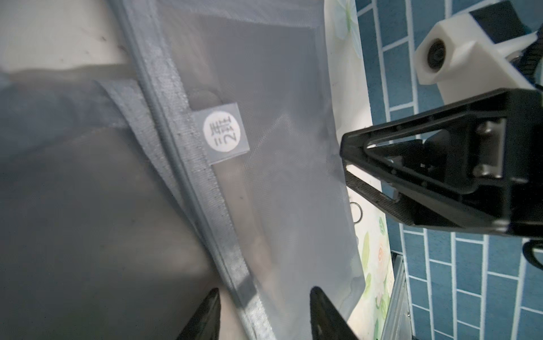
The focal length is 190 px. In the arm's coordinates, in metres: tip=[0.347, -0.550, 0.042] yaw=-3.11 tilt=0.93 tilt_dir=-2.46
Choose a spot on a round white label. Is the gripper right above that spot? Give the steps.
Round white label: at (225, 136)
Where the gripper would land: (241, 278)
Error right in the picture ≈ -0.014 m
Error up in the picture ≈ 0.073 m
Picture right, in the arm's axes = (cos(yaw), sin(yaw)) = (cos(-3.11), sin(-3.11)) = (-1.000, -0.032)
Picture up, in the arm's axes = (-sin(yaw), cos(yaw)) = (0.032, -1.000)
Move = error right × picture right + error up × picture up = -0.014 × (-1.000, -0.032) + 0.073 × (0.032, -1.000) = (0.016, -0.073) m
Target = tip + move = (0.347, -0.550) + (0.016, -0.073) = (0.363, -0.623) m
Length of the move = √(0.016² + (-0.073)²) = 0.075 m
Lined up (within 0.02 m)? 0.075 ≥ 0.02, so no
